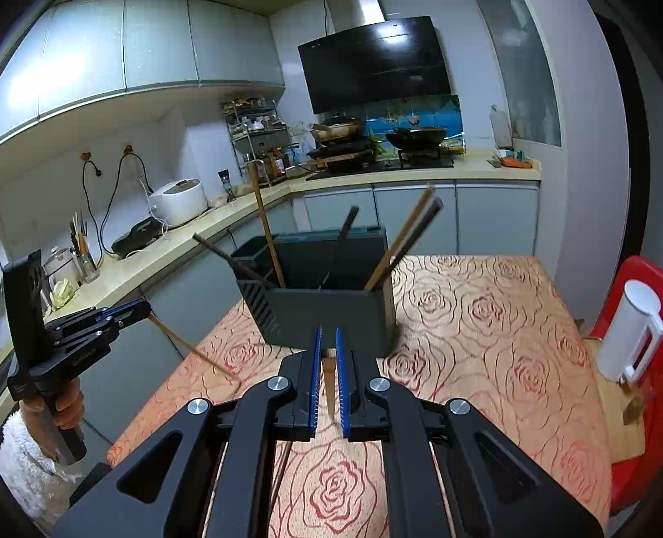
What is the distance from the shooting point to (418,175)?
973 mm

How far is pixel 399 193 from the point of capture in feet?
3.42

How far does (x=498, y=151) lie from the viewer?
107.8 centimetres

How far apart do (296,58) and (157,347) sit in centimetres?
184.6

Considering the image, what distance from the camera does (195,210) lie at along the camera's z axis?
1.08 metres

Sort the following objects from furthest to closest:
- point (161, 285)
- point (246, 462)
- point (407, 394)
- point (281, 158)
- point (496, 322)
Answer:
1. point (281, 158)
2. point (161, 285)
3. point (496, 322)
4. point (407, 394)
5. point (246, 462)

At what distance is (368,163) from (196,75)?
3.355 ft

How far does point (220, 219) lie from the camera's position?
35.62 inches

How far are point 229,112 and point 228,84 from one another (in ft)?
0.66

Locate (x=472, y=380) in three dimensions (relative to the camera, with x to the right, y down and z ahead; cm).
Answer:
(17.3, 13.6, 25.8)

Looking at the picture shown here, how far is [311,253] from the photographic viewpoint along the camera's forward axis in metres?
0.33

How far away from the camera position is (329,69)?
3.921 feet

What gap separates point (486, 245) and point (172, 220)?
143.6cm

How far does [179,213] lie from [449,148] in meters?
1.50

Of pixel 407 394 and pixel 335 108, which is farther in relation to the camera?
pixel 335 108

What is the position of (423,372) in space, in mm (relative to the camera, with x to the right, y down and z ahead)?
(117, 132, 292)

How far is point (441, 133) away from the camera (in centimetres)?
102.0

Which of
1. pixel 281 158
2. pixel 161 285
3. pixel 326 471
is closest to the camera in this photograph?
pixel 326 471

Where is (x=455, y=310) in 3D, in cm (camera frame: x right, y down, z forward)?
(19.9, 6.7, 37.5)

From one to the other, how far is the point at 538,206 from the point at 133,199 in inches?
76.82

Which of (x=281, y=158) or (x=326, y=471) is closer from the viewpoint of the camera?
(x=326, y=471)

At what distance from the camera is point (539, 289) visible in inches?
13.88

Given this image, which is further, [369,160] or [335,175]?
[369,160]
